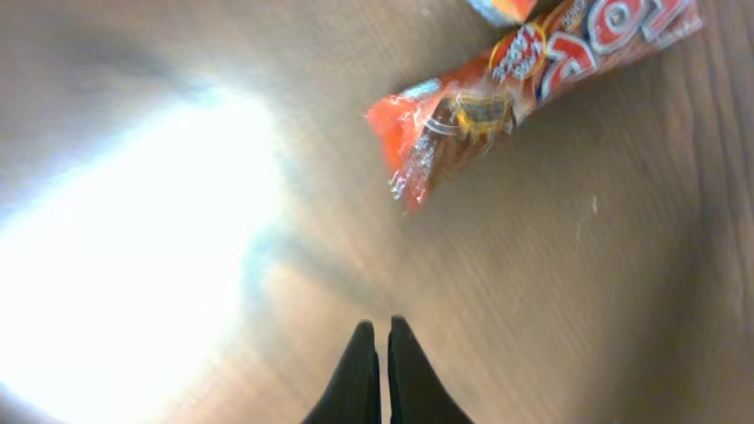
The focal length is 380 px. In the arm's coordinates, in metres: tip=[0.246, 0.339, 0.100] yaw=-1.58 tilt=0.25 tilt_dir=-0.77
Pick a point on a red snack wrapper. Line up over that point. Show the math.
Red snack wrapper: at (531, 71)
Where the gripper would land: (338, 226)
Error right in the picture ≈ 0.084 m
Error up in the picture ≈ 0.076 m
Picture right, in the arm's axes = (cos(yaw), sin(yaw)) = (cos(-1.58), sin(-1.58)) = (-0.009, -1.000)
Picture up, in the arm's axes = (-sin(yaw), cos(yaw)) = (1.000, -0.009)
Move = error right · picture right + error up · picture up = 0.084 · (-0.009, -1.000) + 0.076 · (1.000, -0.009) = (0.075, -0.085) m
Goal = tip + move = (0.246, 0.339) + (0.075, -0.085) = (0.321, 0.254) m
Length of the move = √(0.075² + (-0.085)²) = 0.113 m
Lined up before the move (within 0.02 m)? 0.113 ≥ 0.02, so no
